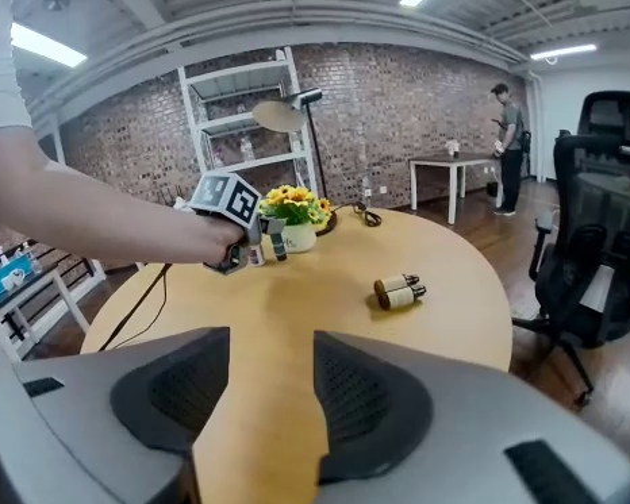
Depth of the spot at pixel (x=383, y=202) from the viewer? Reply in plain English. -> I'd say 2.83 m.
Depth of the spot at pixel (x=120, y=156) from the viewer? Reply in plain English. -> I'd say 1.66 m.
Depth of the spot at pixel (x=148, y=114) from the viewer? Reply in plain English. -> I'd say 1.58 m.
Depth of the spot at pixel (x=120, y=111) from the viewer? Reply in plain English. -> I'd say 1.43 m.
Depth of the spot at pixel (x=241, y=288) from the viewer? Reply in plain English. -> I'd say 0.44 m.
